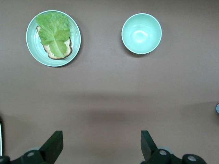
In the wrist view, the vertical jog that puts the tool tip in line with the green bowl at x=141, y=34 is 215 millimetres up.
Along the tool axis, the green bowl at x=141, y=34 sits beyond the tool tip by 339 millimetres.
Laterally, the green bowl at x=141, y=34 lies away from the gripper tips by 123 millimetres right.
